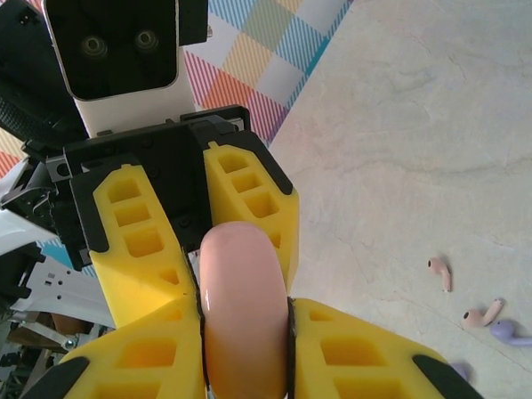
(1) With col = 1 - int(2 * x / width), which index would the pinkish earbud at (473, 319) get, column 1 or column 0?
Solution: column 0
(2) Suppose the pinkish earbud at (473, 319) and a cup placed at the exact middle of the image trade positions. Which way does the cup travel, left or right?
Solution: right
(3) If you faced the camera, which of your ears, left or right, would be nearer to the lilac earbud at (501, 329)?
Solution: left
